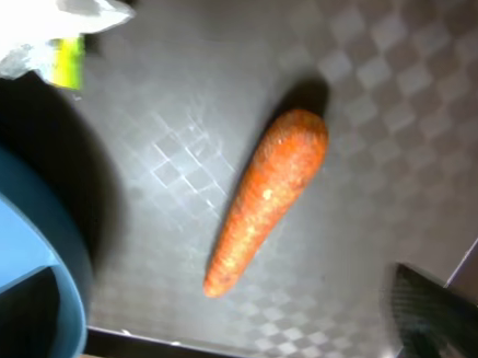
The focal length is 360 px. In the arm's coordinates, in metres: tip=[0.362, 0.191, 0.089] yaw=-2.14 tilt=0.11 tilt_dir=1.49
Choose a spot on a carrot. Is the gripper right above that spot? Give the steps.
Carrot: pixel (291, 150)
Spot straight below the gripper: (235, 144)
Gap right in the image ≈ 0.025 m
Gap up in the image ≈ 0.011 m
Image right, in the arm's axes = (cos(yaw), sin(yaw)) = (cos(-2.14), sin(-2.14)) = (-0.539, -0.842)
Image up, in the arm's axes = (-sin(yaw), cos(yaw)) = (0.842, -0.539)
Move = gap right * image right + gap up * image up = 0.025 * (-0.539, -0.842) + 0.011 * (0.842, -0.539) = (-0.004, -0.027) m
Goal = tip + move = (0.362, 0.191) + (-0.004, -0.027) = (0.358, 0.164) m
Length of the move = sqrt((-0.004)^2 + (-0.027)^2) = 0.027 m
Lined up (within 0.02 m)? 0.027 >= 0.02, so no
